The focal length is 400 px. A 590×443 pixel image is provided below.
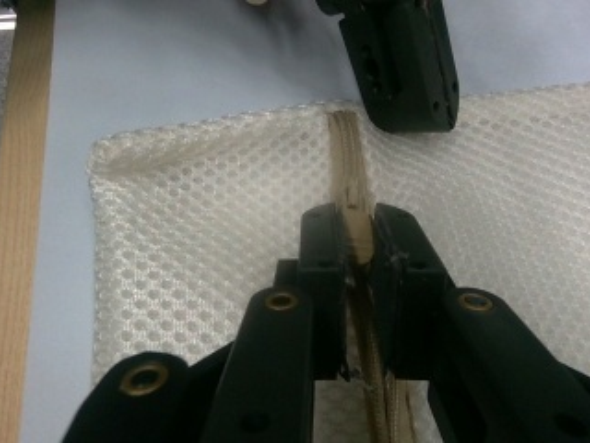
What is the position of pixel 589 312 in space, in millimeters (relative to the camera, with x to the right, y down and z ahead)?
(84, 26, 109)

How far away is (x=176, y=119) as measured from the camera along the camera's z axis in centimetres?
13.8

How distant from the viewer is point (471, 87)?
144 millimetres

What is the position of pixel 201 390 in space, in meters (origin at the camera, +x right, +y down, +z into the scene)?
(-0.014, 0.025, 0.061)

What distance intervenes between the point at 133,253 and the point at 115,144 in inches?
1.40

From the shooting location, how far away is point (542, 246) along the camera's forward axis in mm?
117

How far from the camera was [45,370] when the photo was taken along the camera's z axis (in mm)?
108

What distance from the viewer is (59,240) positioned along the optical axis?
0.398ft

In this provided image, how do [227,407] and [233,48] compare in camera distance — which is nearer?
[227,407]

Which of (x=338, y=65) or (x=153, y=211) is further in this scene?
(x=338, y=65)

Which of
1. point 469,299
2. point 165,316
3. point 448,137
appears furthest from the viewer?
point 448,137

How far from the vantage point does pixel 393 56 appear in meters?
0.107

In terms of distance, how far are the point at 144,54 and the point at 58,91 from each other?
0.032 m

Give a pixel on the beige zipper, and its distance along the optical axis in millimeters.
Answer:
[347, 157], 112 millimeters

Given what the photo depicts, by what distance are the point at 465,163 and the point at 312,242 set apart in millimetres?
73

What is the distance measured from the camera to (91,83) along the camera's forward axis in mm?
143

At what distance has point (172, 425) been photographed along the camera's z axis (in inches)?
1.98
